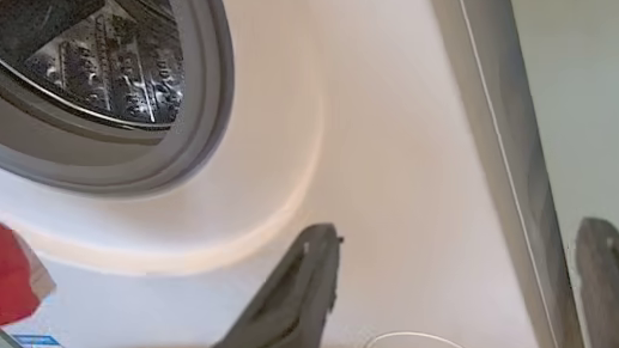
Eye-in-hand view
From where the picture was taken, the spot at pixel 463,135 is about 14in away.
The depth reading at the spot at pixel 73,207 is 22in.
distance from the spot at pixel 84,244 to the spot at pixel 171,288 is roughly 4in
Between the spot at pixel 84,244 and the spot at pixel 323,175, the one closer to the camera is the spot at pixel 323,175.
